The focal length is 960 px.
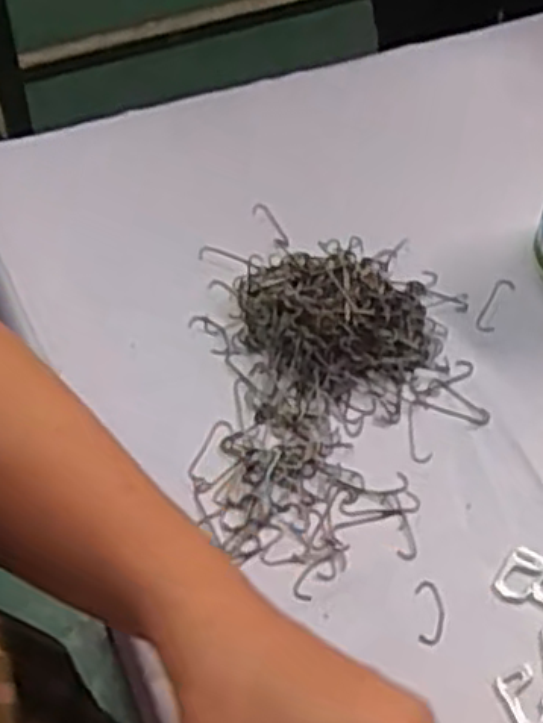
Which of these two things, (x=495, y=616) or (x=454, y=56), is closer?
(x=495, y=616)

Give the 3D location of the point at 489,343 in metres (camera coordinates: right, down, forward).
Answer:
(0.134, -0.011, 0.587)

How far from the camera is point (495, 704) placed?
0.450 m

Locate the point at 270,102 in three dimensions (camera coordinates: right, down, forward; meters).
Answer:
(0.000, -0.189, 0.720)

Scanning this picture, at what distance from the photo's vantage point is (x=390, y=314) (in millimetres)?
564

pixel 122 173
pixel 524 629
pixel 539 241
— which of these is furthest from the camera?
pixel 122 173

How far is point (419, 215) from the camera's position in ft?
2.248

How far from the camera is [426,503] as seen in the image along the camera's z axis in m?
0.516

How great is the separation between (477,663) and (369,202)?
0.348 meters

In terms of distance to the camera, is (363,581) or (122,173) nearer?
(363,581)

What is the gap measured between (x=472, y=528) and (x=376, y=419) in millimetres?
84

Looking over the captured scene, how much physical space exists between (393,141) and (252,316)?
0.217 metres

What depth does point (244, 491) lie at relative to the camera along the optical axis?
51.5cm

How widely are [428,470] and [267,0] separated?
116.5cm

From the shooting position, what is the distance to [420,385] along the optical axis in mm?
561

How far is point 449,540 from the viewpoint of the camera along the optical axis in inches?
19.78

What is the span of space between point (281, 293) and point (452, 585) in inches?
7.70

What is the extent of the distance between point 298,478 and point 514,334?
175 millimetres

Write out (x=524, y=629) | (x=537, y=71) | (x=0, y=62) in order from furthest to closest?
(x=0, y=62)
(x=537, y=71)
(x=524, y=629)

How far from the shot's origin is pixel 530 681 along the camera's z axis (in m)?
0.457

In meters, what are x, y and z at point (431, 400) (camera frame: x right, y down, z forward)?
(0.094, 0.023, 0.558)

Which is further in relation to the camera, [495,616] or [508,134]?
[508,134]

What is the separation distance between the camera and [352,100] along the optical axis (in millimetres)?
735
